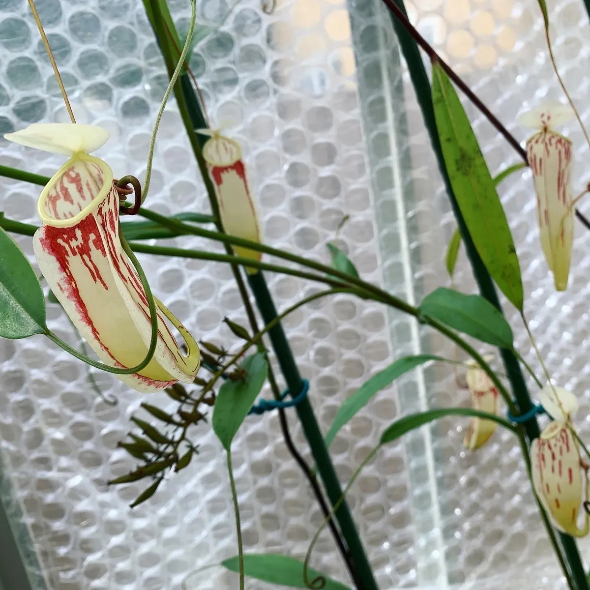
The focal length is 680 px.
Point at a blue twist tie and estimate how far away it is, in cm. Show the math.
Position in the image: (280, 402)
Opposite edges: (248, 413), (309, 390)
Apparent size = sqrt((309 - 248)**2 + (413 - 390)**2) = 65 px
Real size ~ 3.8 cm
Depth = focal length * real size / apparent size = 680 * 3.8 / 65 = 39.8 cm
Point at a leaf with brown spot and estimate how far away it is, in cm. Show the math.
Position in the image: (475, 189)
Opposite edges: (432, 63), (519, 309)
Apparent size = sqrt((519 - 432)**2 + (309 - 63)**2) = 261 px
Real size ~ 12.7 cm
Depth = focal length * real size / apparent size = 680 * 12.7 / 261 = 33.1 cm
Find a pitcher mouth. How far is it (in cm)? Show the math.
Position in the image: (76, 192)
Opposite edges: (42, 221), (105, 162)
Apparent size = sqrt((105 - 42)**2 + (221 - 162)**2) = 86 px
Real size ~ 3.0 cm
Depth = focal length * real size / apparent size = 680 * 3.0 / 86 = 23.7 cm
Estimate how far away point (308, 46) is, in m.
0.532
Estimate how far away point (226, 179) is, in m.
0.398
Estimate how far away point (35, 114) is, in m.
0.511
